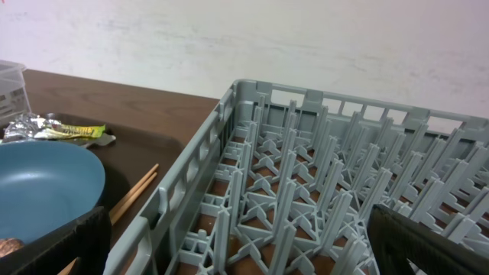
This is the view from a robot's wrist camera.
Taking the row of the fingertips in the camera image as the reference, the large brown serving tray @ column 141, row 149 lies above it.
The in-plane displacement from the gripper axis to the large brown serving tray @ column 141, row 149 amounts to 16.9 cm to the left and 11.9 cm down.
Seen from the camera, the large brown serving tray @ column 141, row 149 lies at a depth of 41.1 cm.
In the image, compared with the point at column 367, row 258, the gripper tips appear higher.
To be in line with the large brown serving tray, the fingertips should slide 16.9 cm to the left.
